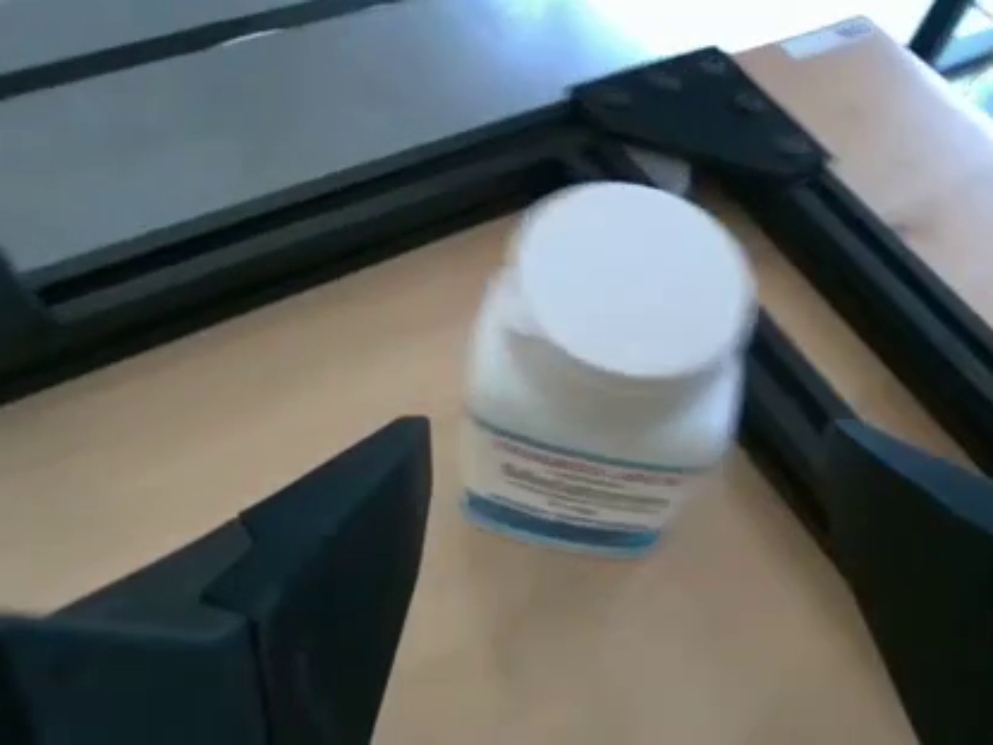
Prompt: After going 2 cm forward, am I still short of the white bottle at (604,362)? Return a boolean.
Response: False

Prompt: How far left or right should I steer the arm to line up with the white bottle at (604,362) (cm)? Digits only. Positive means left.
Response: 0.5

